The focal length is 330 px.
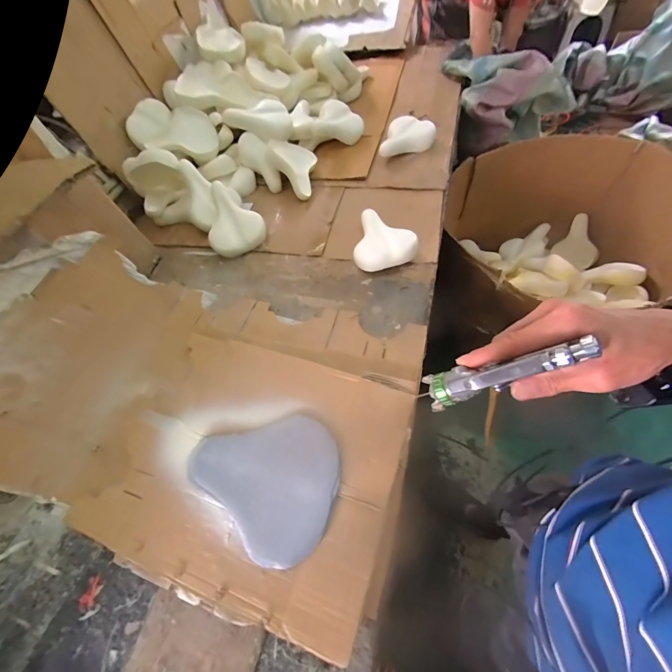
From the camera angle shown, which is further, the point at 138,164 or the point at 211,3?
the point at 211,3

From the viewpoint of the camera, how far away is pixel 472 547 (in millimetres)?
1216

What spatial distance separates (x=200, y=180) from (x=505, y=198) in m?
1.316

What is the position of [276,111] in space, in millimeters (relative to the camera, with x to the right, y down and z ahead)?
(-238, -898, 1315)

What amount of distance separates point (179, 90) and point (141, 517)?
1514mm

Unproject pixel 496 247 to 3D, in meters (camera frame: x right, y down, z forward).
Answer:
(0.879, -0.485, 1.806)

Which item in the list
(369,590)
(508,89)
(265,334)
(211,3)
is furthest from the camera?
(211,3)

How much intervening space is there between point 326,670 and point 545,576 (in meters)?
0.426

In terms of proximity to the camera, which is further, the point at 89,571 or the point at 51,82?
the point at 51,82

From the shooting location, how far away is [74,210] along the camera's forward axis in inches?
34.88

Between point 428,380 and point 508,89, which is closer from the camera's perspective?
point 428,380

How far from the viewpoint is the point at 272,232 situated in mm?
1226

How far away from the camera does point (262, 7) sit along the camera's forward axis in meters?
2.065

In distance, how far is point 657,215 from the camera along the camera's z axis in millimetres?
1425

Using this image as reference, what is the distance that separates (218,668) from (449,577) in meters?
0.951

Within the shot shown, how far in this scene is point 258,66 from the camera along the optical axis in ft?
4.788

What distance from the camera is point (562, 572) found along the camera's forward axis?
33.9cm

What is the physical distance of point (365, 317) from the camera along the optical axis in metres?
0.896

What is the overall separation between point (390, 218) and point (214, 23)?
154.1cm

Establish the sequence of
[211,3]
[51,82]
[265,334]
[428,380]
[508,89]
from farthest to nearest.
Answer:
[211,3] > [508,89] > [51,82] > [265,334] > [428,380]

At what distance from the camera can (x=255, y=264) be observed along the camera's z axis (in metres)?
1.098

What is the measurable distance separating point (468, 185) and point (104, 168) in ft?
4.863

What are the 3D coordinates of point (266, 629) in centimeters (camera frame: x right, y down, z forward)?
(-11.9, 50.0, 56.2)
